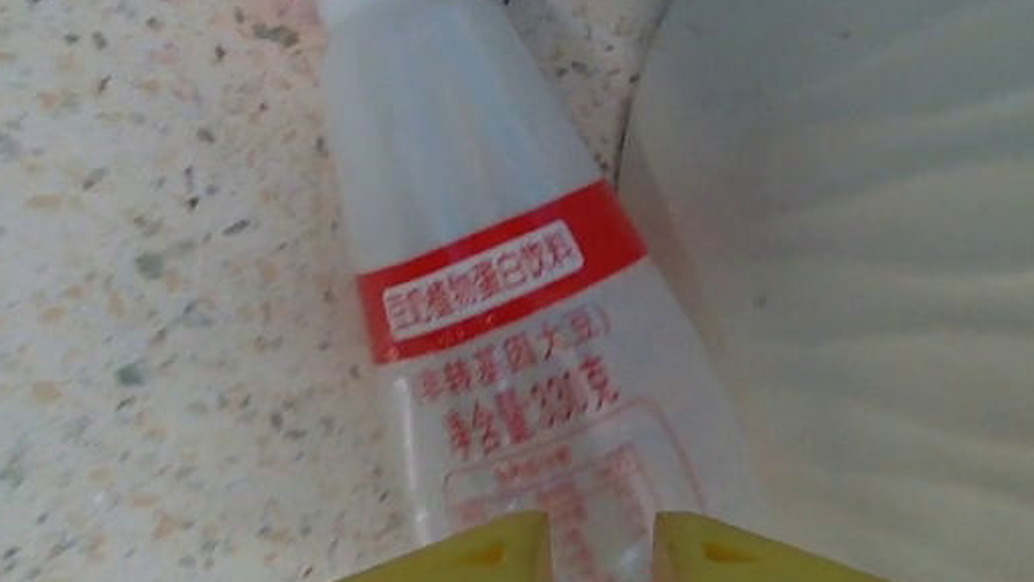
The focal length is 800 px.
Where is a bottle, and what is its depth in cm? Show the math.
Location: (544, 380)
Endpoints: (371, 344), (628, 224)
Size in the image = sqrt((628 - 371)**2 + (344 - 224)**2) = 284 px
True size ~ 4.2 cm
Distance = focal length * true size / size in the image = 800 * 4.2 / 284 = 11.8 cm
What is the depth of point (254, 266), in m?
0.13
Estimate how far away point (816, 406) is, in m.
0.12
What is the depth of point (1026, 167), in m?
0.09
